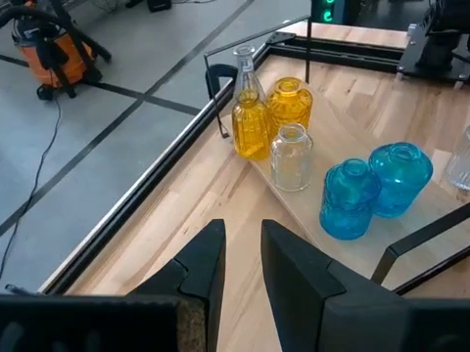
Operator: If the blue vase at x=401, y=165 were shoved to the right across the picture, would it head toward the middle or the edge?
Robot: The edge.
Operator: Is the list [the blue vase at x=401, y=165, the yellow vase at x=290, y=99] already sorted by image x from smallest to largest, with x growing rightward?
Robot: No.
